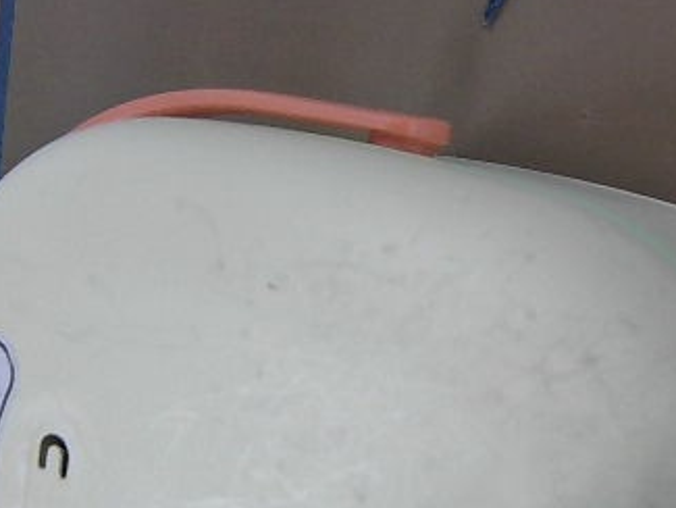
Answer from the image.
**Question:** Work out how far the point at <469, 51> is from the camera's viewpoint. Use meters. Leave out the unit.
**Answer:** 0.343

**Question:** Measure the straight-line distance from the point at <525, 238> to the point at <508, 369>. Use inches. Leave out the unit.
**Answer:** 0.9

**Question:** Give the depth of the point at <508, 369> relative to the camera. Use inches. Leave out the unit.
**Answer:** 5.9

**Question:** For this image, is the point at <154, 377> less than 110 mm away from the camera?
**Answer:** No

